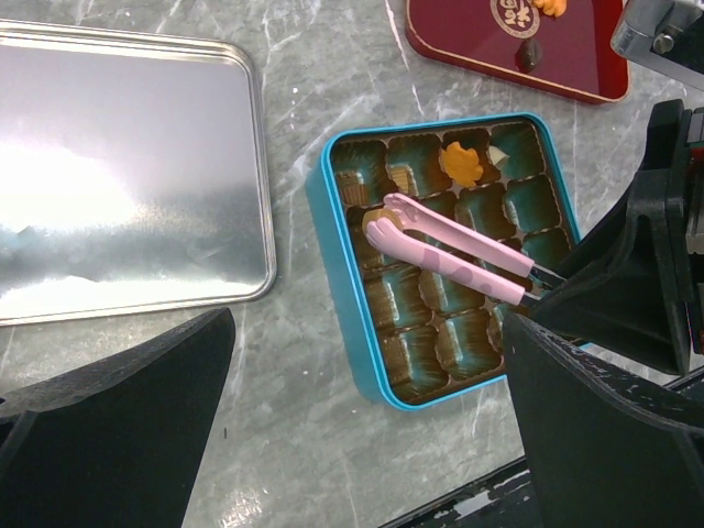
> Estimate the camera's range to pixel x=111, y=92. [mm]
325 mm
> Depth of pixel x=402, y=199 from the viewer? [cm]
28.3 cm
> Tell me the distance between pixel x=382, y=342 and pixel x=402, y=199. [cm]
11.0 cm
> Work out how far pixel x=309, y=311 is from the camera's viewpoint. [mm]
338 mm
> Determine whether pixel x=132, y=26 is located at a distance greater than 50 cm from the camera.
no
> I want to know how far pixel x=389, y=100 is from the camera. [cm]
38.7 cm
